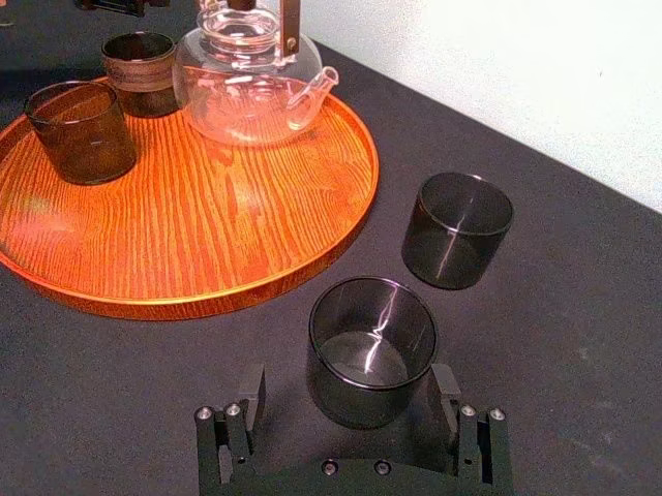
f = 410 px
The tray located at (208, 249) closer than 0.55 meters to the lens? Yes.
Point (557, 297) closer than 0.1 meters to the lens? No.
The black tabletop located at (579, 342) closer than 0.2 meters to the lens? No.
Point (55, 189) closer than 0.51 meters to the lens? Yes.
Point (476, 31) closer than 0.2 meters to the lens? No.
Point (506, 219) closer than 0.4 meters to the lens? Yes.
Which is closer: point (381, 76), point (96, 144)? Point (96, 144) is nearer the lens.
